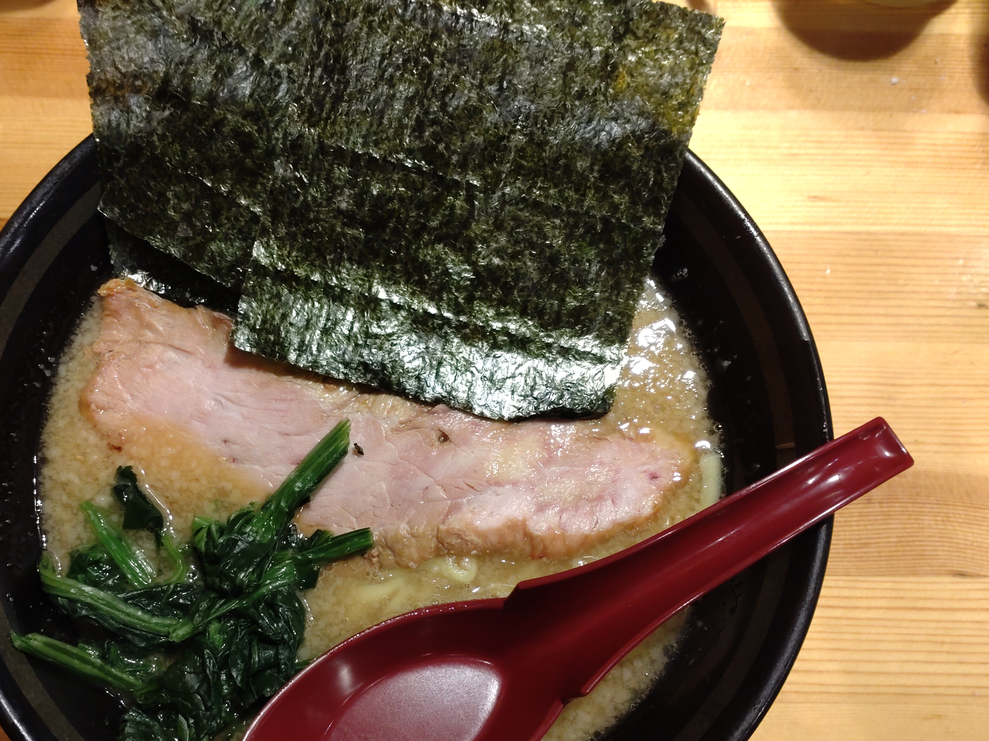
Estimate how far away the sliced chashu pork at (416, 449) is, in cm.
27.7
